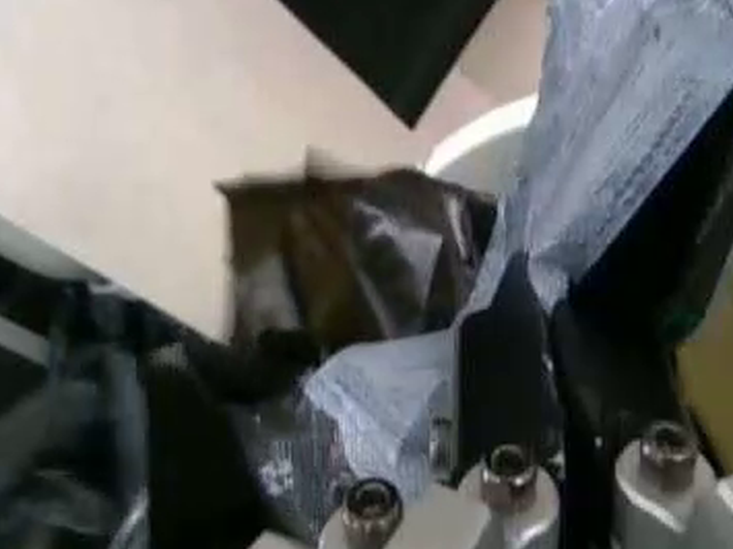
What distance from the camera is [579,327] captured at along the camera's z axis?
111 millimetres

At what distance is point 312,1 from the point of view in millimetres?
398

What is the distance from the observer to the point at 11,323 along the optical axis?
3.734ft

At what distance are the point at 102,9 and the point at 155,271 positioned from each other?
11.14 inches

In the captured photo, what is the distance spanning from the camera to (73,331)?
115.6 cm

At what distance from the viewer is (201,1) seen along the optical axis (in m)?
0.500

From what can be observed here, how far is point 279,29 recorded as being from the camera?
505mm

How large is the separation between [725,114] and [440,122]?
1.478 ft

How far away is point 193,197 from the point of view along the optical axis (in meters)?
0.661

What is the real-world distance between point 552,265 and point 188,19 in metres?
0.446

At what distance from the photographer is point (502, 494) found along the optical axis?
3.35 inches

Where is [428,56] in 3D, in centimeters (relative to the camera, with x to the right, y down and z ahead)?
(4.0, -10.2, 41.9)

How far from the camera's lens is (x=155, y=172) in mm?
643

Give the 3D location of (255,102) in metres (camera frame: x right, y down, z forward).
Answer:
(-0.086, -0.104, 0.559)

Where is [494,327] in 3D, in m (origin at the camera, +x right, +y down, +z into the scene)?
(0.023, 0.007, 0.115)
